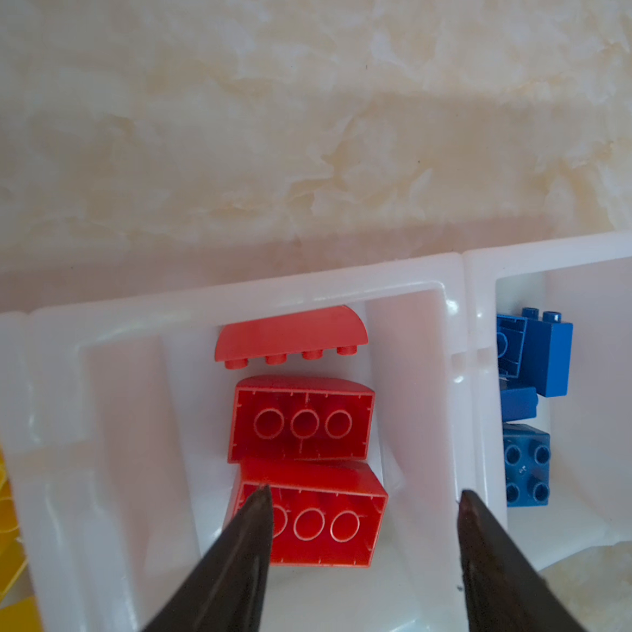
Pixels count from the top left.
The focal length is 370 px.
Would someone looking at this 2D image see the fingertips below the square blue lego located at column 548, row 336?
Yes.

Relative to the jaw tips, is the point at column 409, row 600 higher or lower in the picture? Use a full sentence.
The point at column 409, row 600 is lower in the picture.

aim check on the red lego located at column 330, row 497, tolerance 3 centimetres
no

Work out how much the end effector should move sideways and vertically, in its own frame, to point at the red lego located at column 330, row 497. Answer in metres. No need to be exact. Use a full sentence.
The alignment correction needed for the red lego located at column 330, row 497 in the gripper's own frame is 0.01 metres to the left and 0.05 metres down.

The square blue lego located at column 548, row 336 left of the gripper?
no

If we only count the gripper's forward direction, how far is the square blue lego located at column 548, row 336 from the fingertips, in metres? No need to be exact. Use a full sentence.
The approach-axis offset between the TCP and the square blue lego located at column 548, row 336 is 0.11 metres.

